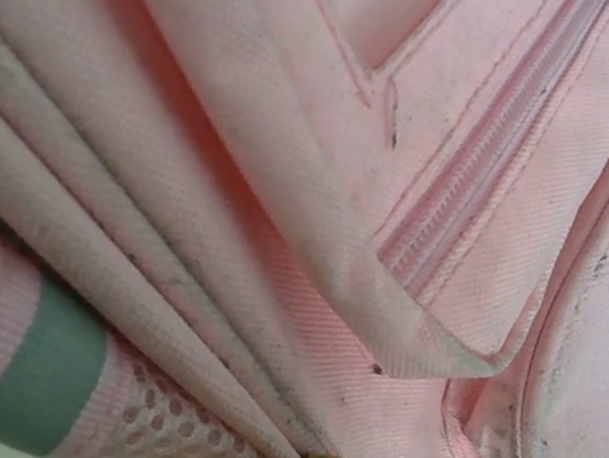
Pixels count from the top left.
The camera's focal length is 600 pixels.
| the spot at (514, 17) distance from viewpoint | 11.3cm |
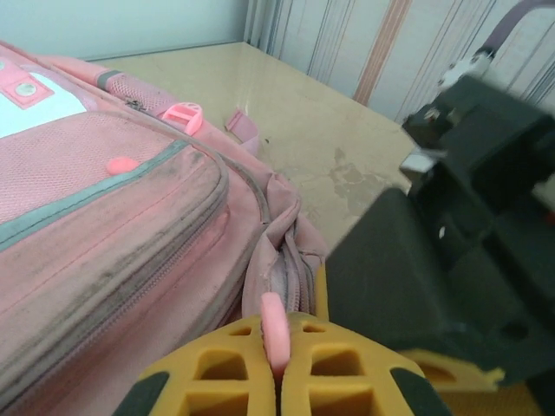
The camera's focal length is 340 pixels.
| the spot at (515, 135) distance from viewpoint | 7.9cm |
